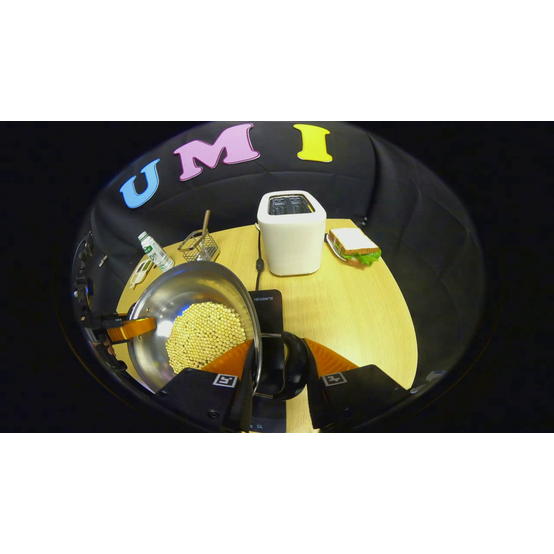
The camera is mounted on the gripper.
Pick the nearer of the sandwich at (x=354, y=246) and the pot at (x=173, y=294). pot
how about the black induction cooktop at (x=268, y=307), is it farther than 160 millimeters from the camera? Yes.
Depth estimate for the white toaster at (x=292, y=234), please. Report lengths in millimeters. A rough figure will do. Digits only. 213
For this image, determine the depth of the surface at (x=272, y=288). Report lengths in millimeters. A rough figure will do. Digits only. 307
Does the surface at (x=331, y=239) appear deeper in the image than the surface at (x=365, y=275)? Yes.
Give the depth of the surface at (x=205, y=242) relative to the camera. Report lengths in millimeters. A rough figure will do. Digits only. 356
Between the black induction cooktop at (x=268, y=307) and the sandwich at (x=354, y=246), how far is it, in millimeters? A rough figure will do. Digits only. 237
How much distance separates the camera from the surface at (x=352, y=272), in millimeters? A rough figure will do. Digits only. 293
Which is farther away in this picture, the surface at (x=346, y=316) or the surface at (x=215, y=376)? surface at (x=346, y=316)
